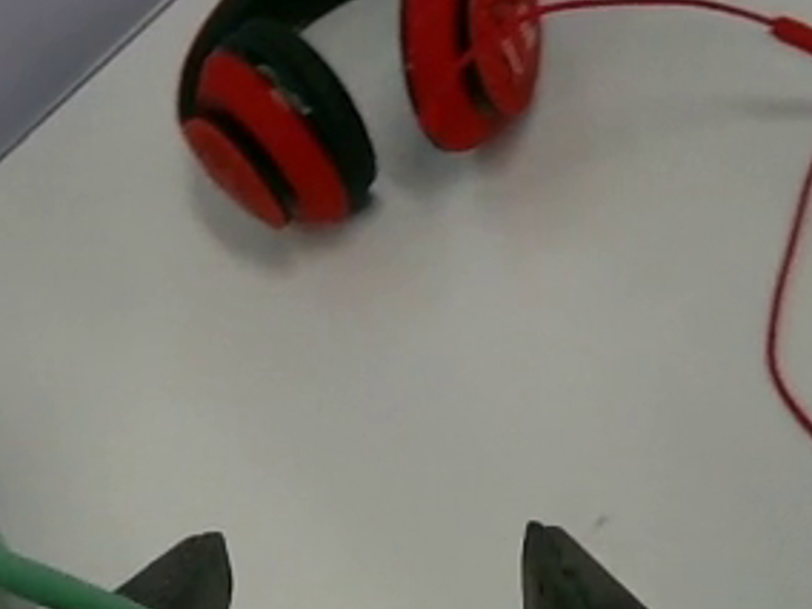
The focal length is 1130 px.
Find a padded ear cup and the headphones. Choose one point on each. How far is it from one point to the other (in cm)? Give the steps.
Padded ear cup: pixel (267, 44), depth ≈ 45.4 cm
Headphones: pixel (273, 127), depth ≈ 44.8 cm
Difference across the image ≈ 3.5 cm
Depth difference = 45.4 - 44.8 = 0.6 cm
Straight-line distance = sqrt(difference across the image^2 + depth difference^2) = sqrt(3.5^2 + 0.6^2) = 3.6 cm
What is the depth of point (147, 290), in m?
0.543
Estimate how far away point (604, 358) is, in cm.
41.9
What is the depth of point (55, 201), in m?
0.609
